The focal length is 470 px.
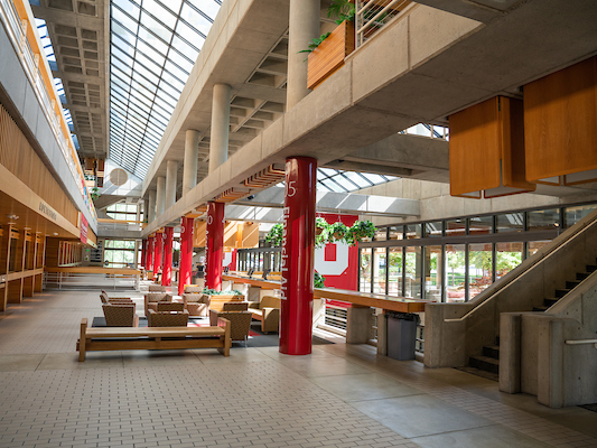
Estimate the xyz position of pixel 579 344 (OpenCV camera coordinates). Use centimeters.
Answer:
(350, 150, 588)

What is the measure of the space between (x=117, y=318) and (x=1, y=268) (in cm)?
681

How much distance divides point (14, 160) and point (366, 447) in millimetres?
7473

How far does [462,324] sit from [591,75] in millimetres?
4272

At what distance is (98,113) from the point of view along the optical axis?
88.9ft

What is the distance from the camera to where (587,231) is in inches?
343

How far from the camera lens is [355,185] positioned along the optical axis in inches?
804

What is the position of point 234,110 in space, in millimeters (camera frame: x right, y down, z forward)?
(-2509, -4462, 18233)

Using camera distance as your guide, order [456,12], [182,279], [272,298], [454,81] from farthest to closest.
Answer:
[182,279]
[272,298]
[454,81]
[456,12]

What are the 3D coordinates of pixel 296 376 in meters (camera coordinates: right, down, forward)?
(-0.03, 2.18, 6.65)

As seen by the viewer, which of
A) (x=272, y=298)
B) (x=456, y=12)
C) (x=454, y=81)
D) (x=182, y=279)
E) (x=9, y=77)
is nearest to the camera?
(x=456, y=12)

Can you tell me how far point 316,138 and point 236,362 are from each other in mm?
3778

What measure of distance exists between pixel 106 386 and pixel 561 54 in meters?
6.13

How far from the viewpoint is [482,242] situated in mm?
13802

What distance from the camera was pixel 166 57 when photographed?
1613 centimetres

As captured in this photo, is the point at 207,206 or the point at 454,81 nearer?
the point at 454,81

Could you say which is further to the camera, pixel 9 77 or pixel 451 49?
pixel 9 77

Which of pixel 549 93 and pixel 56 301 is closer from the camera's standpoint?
pixel 549 93

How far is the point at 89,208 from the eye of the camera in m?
27.0

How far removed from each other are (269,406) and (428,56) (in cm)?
401

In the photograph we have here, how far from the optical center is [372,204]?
16.0 metres

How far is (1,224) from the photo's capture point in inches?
560

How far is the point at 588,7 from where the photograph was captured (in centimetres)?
346
